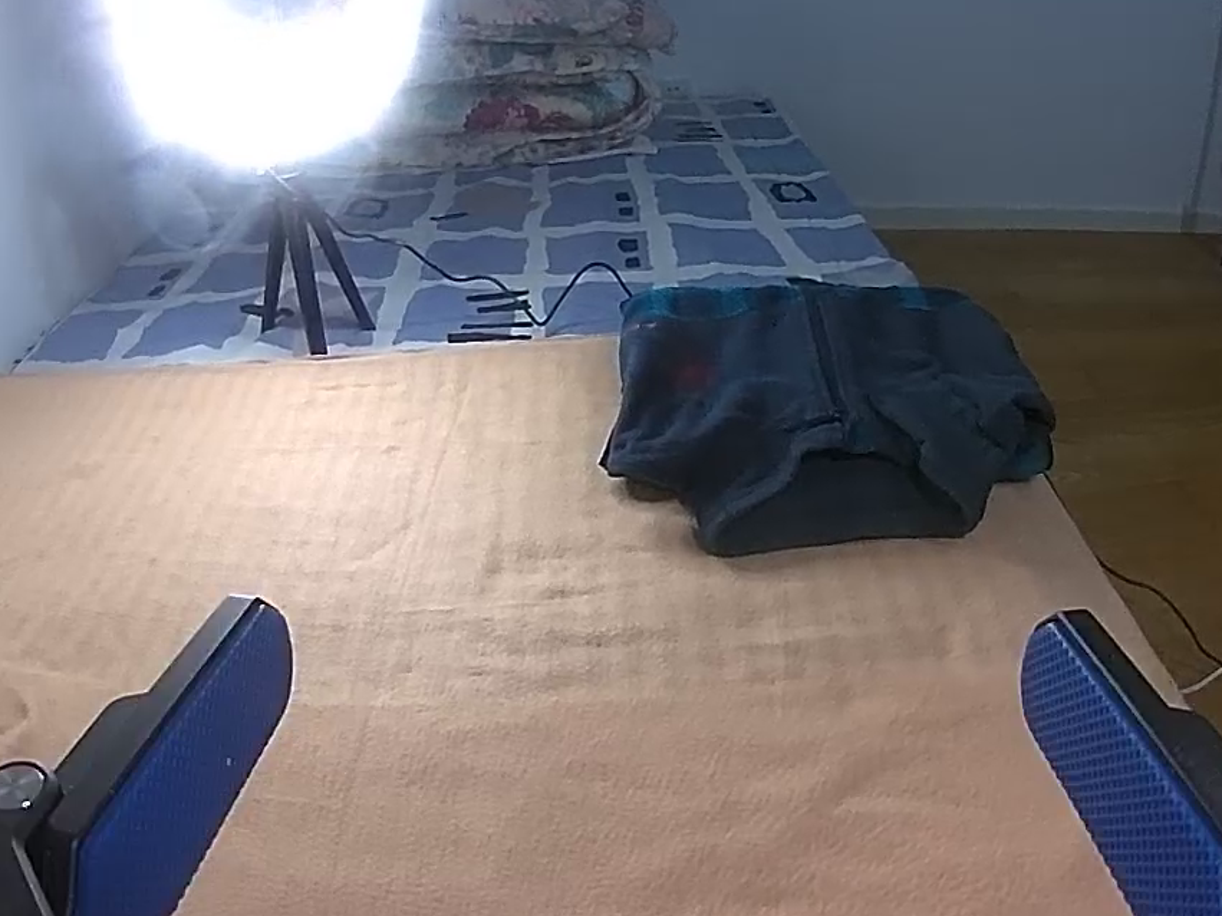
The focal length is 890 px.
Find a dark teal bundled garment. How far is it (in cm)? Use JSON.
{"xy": [822, 425], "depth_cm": 56.9}
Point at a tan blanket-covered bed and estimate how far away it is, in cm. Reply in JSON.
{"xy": [431, 714], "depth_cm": 43.3}
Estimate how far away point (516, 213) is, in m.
1.132
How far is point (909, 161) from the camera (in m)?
1.901
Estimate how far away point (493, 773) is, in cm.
40.0
